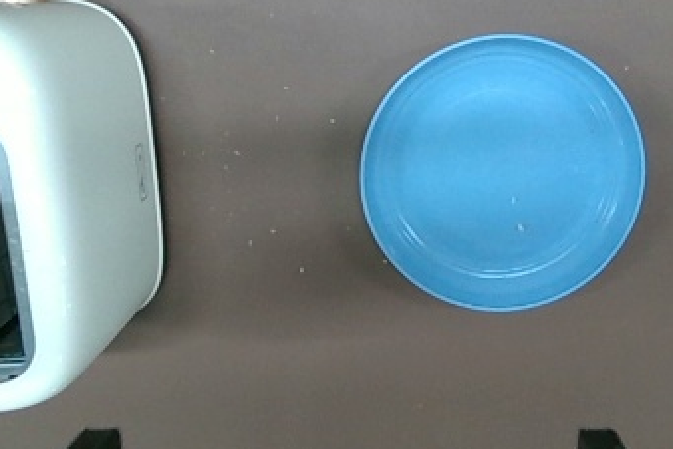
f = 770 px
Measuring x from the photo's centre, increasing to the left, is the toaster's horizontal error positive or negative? positive
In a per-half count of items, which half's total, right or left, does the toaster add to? left
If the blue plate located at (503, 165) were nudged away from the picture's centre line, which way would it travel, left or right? right
